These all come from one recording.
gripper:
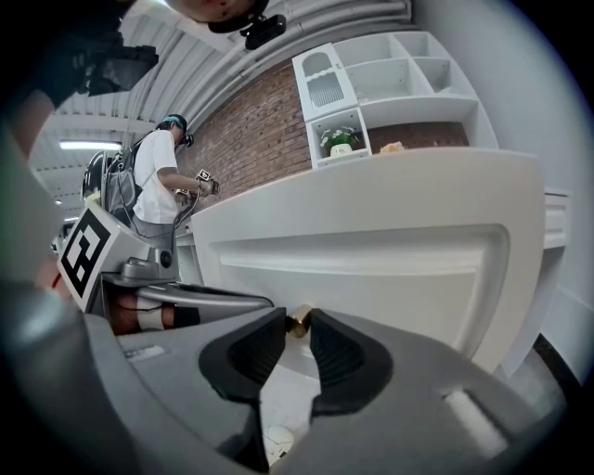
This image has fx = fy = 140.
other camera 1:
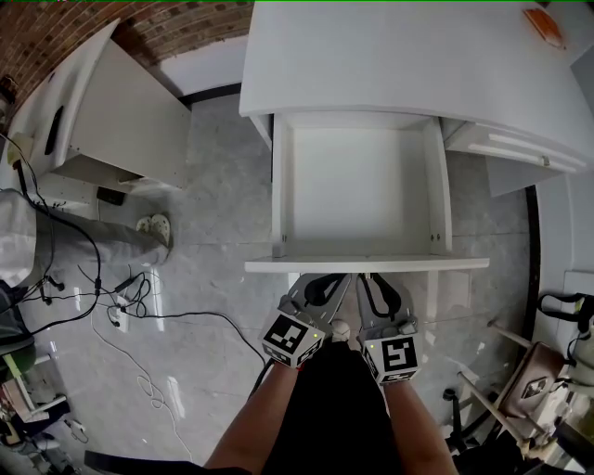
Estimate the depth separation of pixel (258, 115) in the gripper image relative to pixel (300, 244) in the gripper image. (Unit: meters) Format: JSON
{"result_m": 1.034}
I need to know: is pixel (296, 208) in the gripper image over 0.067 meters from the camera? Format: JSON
{"result": true}
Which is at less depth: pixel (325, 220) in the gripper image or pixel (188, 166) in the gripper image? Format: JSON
{"result": "pixel (325, 220) in the gripper image"}
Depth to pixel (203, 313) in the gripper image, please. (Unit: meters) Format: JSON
{"result_m": 0.083}
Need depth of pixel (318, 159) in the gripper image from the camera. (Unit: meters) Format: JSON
{"result_m": 0.675}
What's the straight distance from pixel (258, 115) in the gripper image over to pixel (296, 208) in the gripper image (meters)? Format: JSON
{"result_m": 1.649}
